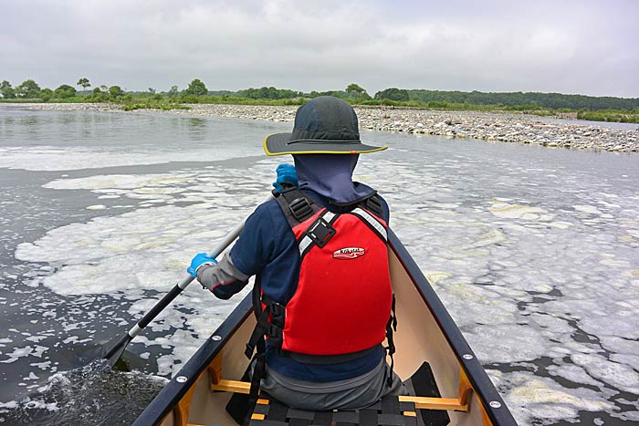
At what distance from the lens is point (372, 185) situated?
9492 millimetres

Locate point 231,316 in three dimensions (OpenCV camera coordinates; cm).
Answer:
(-43, 51, 257)

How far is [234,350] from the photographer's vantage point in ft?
8.36

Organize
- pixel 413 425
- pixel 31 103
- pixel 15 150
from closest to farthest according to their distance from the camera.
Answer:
pixel 413 425 → pixel 15 150 → pixel 31 103

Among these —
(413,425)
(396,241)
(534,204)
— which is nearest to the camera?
(413,425)

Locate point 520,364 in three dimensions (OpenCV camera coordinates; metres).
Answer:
(1.26, 0.95, 3.25)

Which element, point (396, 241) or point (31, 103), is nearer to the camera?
point (396, 241)

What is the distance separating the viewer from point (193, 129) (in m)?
24.5

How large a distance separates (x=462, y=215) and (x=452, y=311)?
3.42 metres

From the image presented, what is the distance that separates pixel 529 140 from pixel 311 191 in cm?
2067

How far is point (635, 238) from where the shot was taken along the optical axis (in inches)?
244

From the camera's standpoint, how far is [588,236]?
6.23 m

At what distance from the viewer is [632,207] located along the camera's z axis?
815cm

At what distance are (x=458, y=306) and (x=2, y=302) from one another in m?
3.48

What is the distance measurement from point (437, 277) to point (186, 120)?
29724 millimetres

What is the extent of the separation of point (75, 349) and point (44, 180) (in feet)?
22.2

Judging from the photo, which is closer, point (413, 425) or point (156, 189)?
point (413, 425)

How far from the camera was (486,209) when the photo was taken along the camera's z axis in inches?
303

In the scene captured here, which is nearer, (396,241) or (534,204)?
(396,241)

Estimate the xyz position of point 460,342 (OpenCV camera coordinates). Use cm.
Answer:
(65, 60, 240)

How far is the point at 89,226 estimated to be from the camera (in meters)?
6.06

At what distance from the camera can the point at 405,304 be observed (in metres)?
3.22

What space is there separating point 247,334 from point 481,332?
181 centimetres
